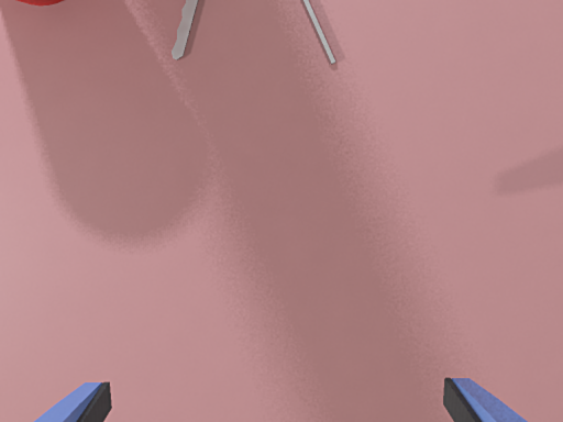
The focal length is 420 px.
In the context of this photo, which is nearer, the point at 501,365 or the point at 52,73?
the point at 52,73

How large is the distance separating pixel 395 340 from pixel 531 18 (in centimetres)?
18.9

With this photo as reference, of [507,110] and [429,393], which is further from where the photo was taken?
[429,393]

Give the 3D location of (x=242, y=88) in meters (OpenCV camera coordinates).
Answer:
(-0.020, -0.064, 0.223)

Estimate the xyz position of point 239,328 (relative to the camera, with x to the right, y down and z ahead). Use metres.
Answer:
(-0.025, 0.069, 0.250)

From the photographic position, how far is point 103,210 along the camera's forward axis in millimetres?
235

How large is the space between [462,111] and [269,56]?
0.348 ft

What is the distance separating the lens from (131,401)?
0.259m

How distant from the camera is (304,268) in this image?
0.243m

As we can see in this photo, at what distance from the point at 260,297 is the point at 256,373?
1.91 inches

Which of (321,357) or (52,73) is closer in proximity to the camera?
(52,73)

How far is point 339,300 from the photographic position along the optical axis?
247mm

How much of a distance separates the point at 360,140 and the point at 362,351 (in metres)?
0.124

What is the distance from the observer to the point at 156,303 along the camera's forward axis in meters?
0.246

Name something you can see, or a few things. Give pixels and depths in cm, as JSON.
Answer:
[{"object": "key", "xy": [184, 29], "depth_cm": 21.5}]

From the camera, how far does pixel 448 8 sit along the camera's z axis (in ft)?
0.708

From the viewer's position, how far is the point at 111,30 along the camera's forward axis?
21.7cm

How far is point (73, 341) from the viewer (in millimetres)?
250
